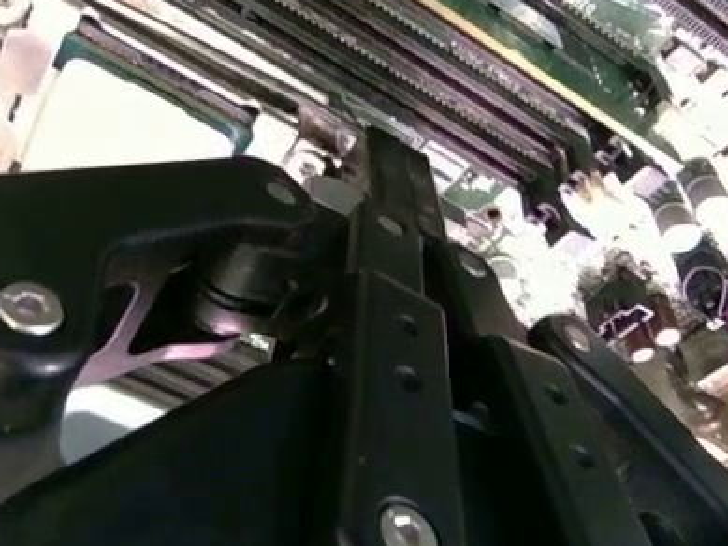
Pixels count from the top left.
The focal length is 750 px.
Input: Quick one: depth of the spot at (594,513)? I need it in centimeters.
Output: 7.6
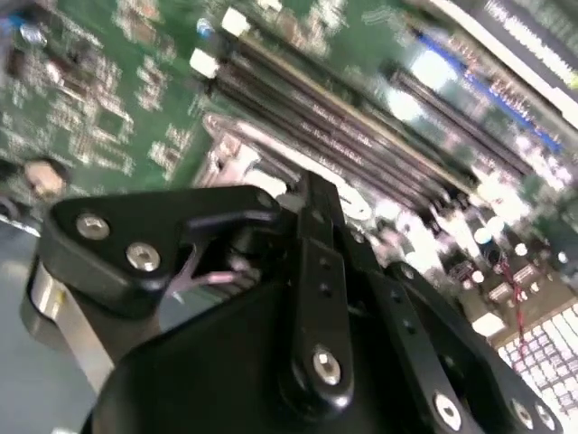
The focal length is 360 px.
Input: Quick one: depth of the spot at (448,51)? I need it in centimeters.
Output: 15.4
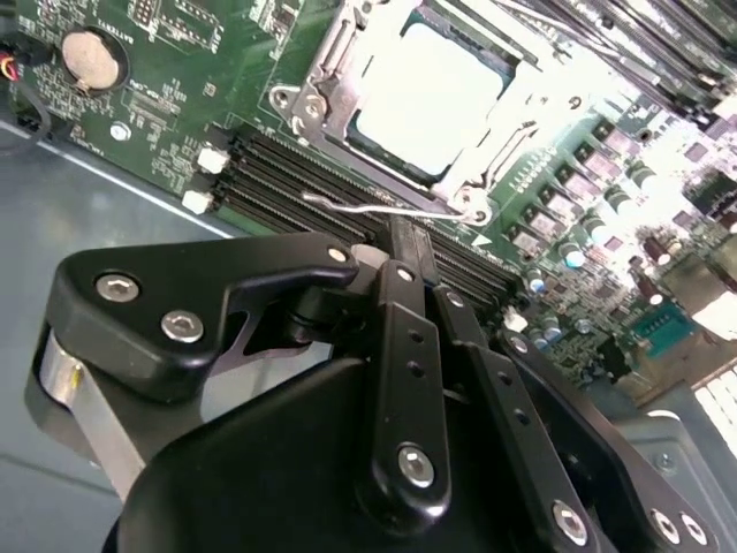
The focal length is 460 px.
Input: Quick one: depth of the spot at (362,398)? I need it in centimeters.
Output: 7.9
